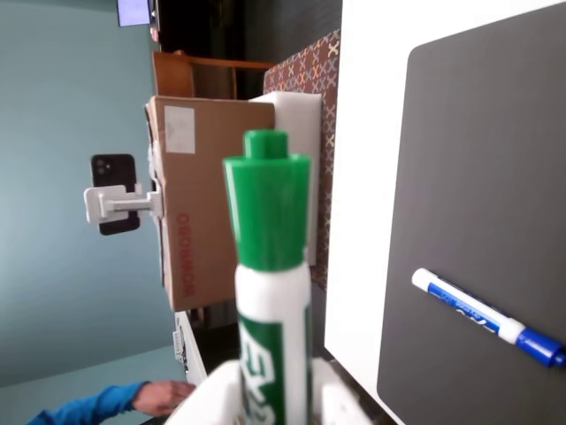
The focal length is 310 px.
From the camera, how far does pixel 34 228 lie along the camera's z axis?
2.76 m

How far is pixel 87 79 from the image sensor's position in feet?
8.91

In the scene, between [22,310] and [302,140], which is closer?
[302,140]

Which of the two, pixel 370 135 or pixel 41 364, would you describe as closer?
pixel 370 135

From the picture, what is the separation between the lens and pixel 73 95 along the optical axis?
2690 mm

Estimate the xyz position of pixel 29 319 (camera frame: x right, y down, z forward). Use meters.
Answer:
(-2.394, 0.974, 2.894)

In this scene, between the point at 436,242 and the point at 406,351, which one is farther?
the point at 406,351

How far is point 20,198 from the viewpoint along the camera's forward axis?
2664 millimetres

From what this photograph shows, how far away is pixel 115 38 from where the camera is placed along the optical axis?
9.020 ft

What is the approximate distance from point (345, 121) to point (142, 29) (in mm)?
3198

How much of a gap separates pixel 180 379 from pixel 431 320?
3.35 metres

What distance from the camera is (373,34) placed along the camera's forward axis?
14.05 inches

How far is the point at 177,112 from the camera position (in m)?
0.59

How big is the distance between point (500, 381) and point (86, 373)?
3.91 meters

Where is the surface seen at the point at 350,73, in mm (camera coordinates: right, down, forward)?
(90, -188, 402)

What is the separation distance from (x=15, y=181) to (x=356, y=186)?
3262 mm

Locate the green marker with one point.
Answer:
(271, 293)

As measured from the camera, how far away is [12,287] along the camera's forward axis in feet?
9.09
